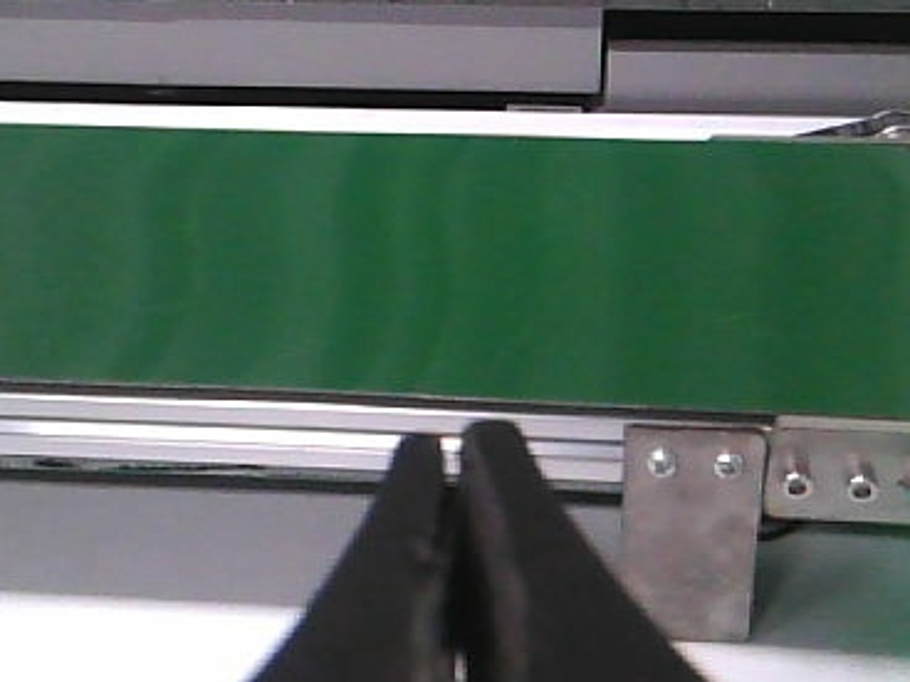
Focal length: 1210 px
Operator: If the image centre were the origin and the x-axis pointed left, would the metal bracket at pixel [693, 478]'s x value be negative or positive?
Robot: Negative.
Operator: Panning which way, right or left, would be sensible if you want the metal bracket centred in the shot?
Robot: Right.
